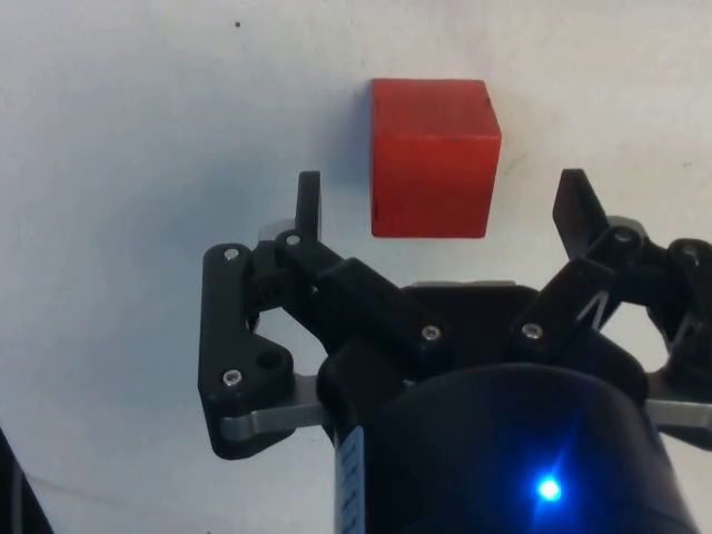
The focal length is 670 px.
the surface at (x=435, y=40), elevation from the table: 0 mm
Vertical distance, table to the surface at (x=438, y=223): 48 mm
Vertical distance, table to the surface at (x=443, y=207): 49 mm
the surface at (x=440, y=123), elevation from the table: 39 mm
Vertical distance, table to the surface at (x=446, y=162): 49 mm
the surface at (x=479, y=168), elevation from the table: 49 mm
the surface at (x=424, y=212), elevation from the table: 49 mm
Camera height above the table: 282 mm
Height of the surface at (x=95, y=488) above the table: 0 mm
